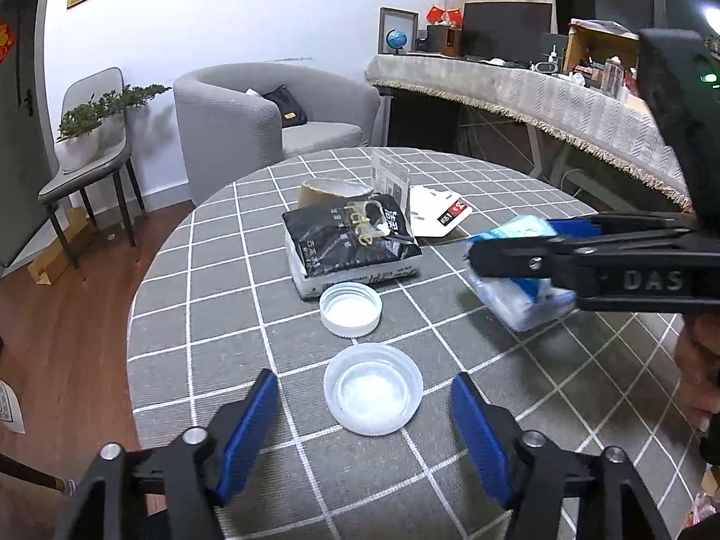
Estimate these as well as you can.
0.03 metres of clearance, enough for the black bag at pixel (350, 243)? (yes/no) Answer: No.
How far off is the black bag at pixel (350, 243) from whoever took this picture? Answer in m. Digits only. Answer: 0.166
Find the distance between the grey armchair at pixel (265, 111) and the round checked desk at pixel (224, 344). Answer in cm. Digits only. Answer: 74.6
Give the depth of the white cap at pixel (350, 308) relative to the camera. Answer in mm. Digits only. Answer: 153
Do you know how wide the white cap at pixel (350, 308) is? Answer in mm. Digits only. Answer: 31
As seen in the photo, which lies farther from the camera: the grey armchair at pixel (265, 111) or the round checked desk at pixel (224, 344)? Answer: grey armchair
